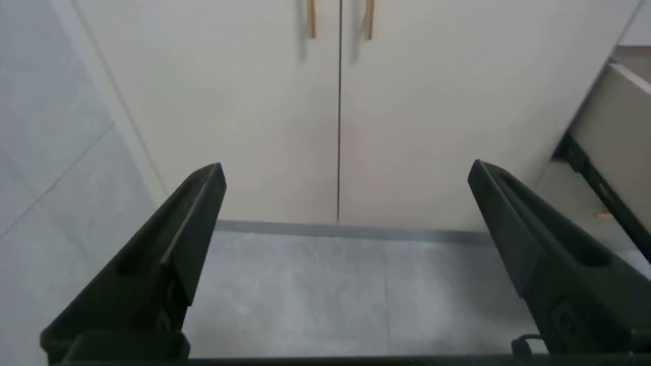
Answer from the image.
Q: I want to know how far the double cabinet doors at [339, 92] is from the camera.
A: Roughly 56.1 centimeters from the viewpoint.
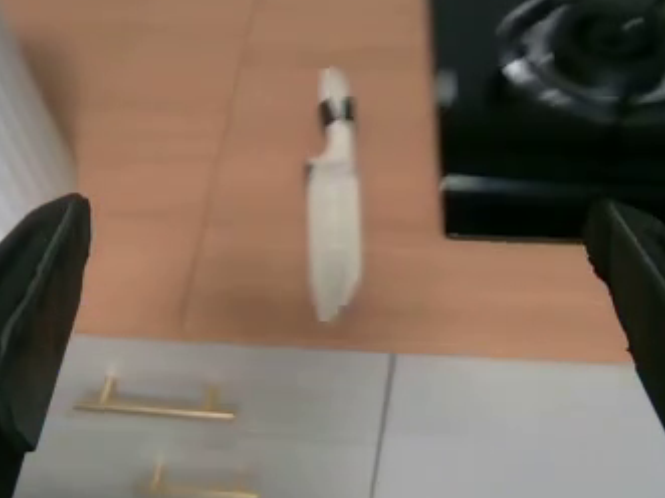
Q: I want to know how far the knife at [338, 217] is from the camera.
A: Roughly 48.5 centimeters from the viewpoint.
